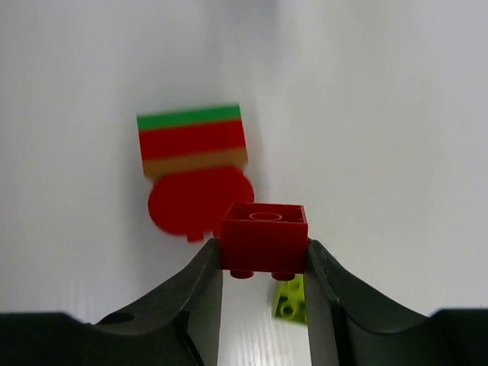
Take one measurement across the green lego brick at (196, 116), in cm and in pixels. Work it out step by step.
Physical size ~ 6.3 cm
Opposite edges: (137, 123), (240, 111)
Size in pixels = sqrt((240 - 137)**2 + (123 - 111)**2) = 104 px
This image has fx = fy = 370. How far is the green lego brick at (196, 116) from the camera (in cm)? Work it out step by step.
Distance from the camera = focal length * physical size / size in pixels = 370 * 6.3 / 104 = 22.4 cm
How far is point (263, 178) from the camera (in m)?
0.259
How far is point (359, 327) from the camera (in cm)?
6.3
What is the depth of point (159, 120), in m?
0.226
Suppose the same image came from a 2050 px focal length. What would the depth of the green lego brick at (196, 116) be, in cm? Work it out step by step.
Distance from the camera = focal length * physical size / size in pixels = 2050 * 6.3 / 104 = 124.2 cm
